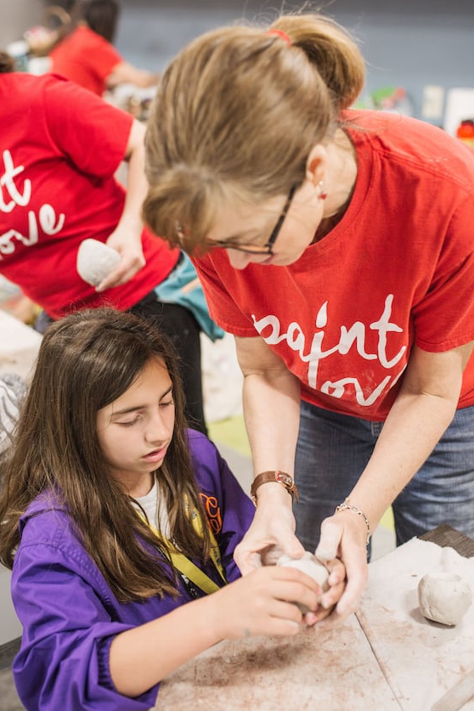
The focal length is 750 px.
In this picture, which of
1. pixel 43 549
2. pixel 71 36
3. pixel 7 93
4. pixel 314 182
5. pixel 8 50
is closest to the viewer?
pixel 314 182

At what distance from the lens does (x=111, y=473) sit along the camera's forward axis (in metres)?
1.20

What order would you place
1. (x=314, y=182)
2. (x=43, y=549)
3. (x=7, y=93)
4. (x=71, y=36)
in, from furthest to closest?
(x=71, y=36) > (x=7, y=93) > (x=43, y=549) > (x=314, y=182)

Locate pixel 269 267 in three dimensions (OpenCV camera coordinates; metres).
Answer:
(0.05, -0.12, 1.06)

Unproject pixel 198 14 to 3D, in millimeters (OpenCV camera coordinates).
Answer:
(-238, -2107, 4615)

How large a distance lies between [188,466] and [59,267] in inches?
24.8

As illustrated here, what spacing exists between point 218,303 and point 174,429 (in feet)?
0.79

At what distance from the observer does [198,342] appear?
1.81 m

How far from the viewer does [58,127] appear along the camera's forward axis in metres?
1.56

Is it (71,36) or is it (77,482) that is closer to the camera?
(77,482)

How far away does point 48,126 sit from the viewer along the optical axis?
5.10 ft

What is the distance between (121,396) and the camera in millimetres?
1141

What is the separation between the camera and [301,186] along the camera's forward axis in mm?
798

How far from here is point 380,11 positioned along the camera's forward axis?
3532 millimetres

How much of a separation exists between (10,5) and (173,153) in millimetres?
5323

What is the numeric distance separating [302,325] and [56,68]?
3.37 meters

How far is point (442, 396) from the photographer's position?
106 cm

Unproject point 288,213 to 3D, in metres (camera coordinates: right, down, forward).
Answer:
(0.06, -0.15, 0.81)

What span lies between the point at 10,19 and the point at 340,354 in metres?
5.18

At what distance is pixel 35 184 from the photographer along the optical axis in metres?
1.58

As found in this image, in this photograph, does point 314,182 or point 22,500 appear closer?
point 314,182

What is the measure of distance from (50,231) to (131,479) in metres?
0.65

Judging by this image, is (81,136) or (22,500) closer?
(22,500)
